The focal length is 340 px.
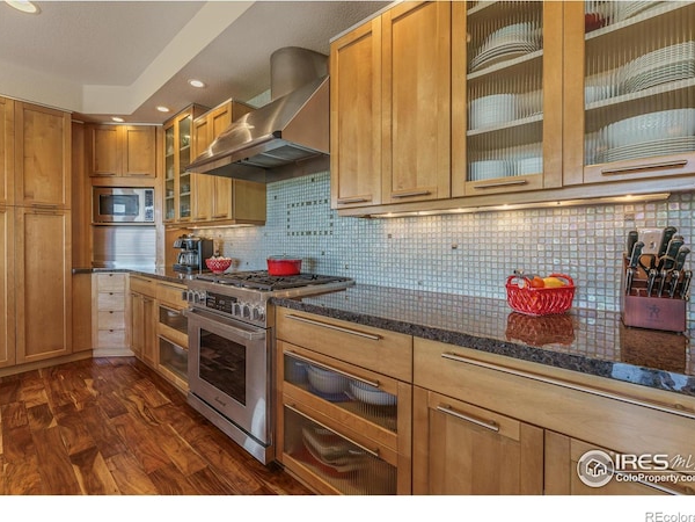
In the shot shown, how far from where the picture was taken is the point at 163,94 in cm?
288

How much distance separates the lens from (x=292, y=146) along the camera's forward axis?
1995mm

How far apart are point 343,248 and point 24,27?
9.02 ft

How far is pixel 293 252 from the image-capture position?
104 inches

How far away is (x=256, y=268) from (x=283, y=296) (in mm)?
1373

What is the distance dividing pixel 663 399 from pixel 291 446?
1468 mm

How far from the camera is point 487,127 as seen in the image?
138cm

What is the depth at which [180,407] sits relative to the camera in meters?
2.37

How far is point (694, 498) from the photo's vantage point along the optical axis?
718 millimetres

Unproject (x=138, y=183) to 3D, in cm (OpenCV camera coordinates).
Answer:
(-228, -84, 368)

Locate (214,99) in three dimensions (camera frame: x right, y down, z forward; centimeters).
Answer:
(-119, -144, 302)

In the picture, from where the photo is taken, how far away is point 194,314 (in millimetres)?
2185

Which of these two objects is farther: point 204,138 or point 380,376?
point 204,138

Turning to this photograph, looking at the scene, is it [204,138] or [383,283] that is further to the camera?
[204,138]

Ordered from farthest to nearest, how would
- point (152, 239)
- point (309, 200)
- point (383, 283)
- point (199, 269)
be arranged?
point (152, 239) → point (199, 269) → point (309, 200) → point (383, 283)

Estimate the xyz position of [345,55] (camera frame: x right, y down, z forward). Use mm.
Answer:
(-10, -1116, 1829)

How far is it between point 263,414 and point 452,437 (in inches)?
39.9

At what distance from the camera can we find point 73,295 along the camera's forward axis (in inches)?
131

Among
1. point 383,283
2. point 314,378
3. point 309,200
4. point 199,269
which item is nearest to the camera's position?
point 314,378

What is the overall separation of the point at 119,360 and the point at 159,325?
3.33ft

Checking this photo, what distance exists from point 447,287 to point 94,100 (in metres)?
3.79

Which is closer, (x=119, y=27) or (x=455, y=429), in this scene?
(x=455, y=429)

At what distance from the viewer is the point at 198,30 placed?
87.7 inches
